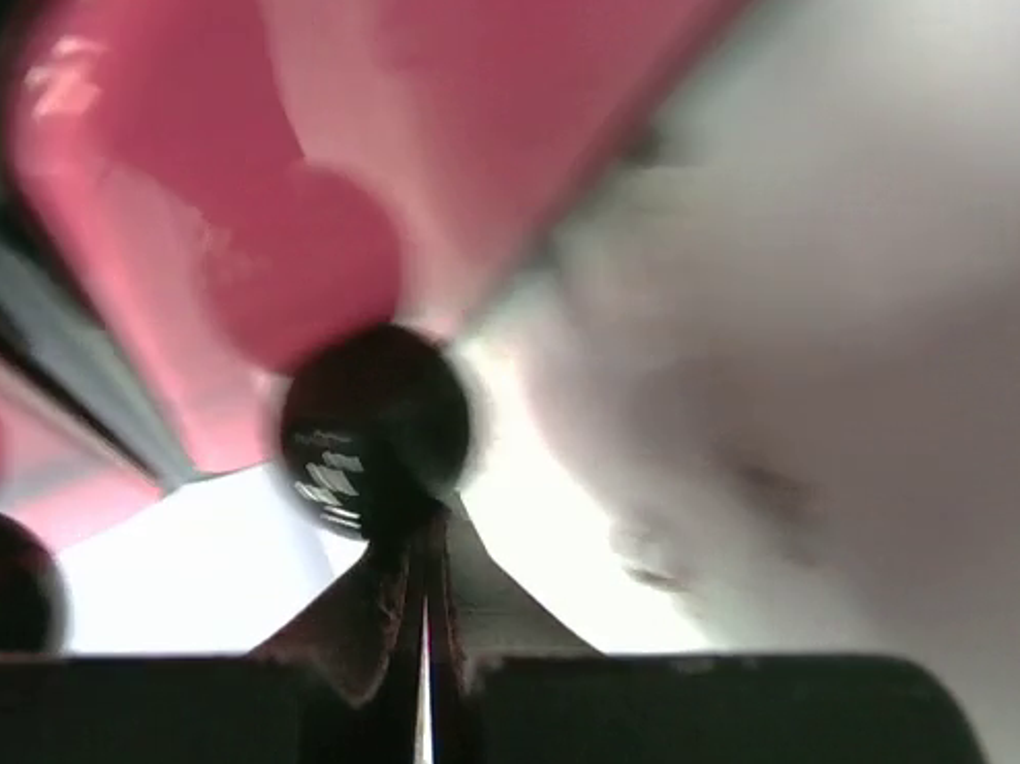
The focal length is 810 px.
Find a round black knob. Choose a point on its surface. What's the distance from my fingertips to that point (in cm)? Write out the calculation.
Where the fingertips would meet: pixel (429, 503), depth ≈ 14.9 cm
Round black knob: pixel (376, 414), depth ≈ 10.9 cm
Ahead = object depth - fingertip depth = 10.9 - 14.9 = -4.0 cm
Right of the fingertips ≈ -0.7 cm
Down from the fingertips ≈ -1.8 cm
Straight-line distance = √(ahead² + right² + down²) = √((-4.0)² + (-0.7)² + (-1.8)²) = 4.4 cm
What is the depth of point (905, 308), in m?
0.071
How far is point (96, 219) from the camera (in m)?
0.068
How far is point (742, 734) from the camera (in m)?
0.032
